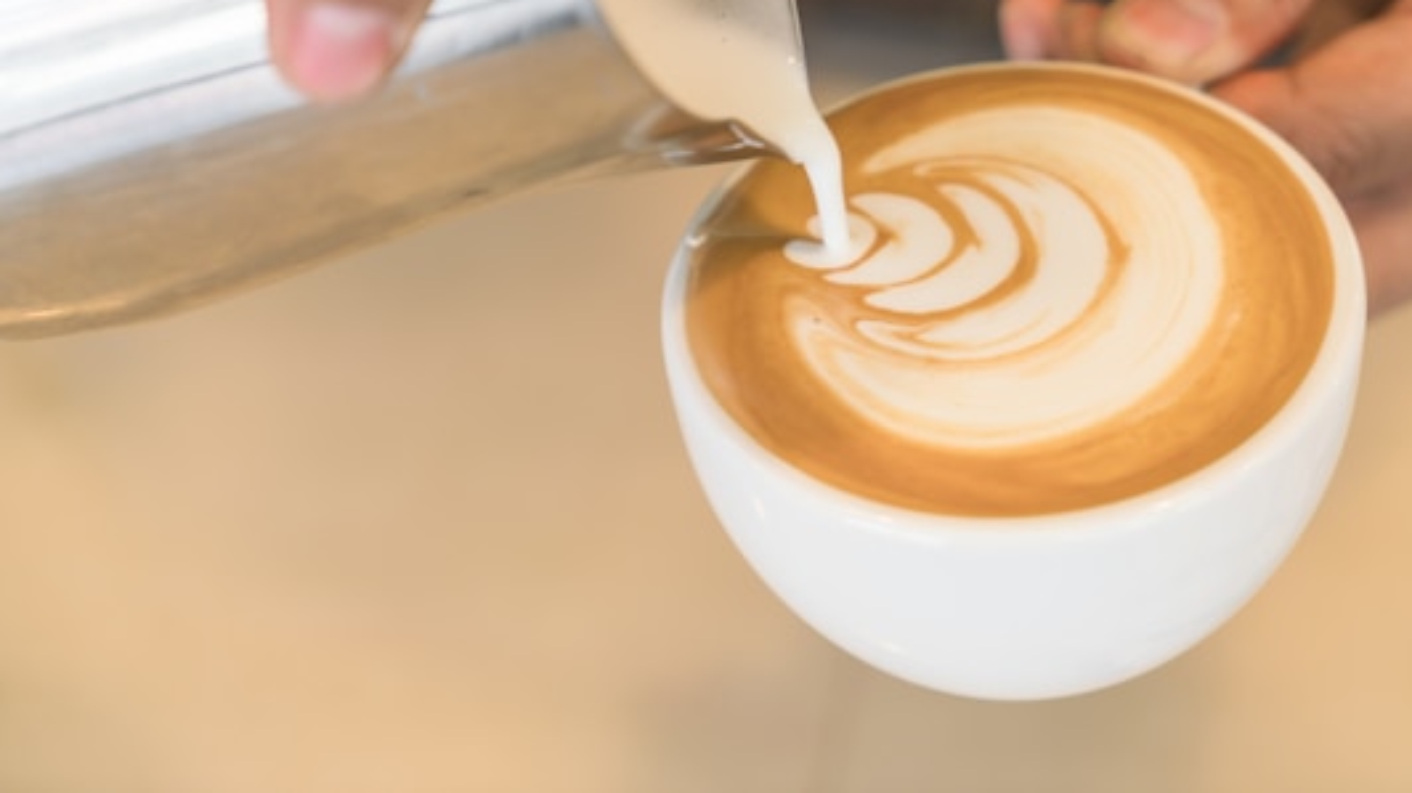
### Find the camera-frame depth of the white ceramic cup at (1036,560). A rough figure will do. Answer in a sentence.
The distance from the camera to the white ceramic cup at (1036,560) is 33 cm.

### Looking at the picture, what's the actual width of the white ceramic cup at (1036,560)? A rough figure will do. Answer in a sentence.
Side to side, the width of the white ceramic cup at (1036,560) is about 9 cm.

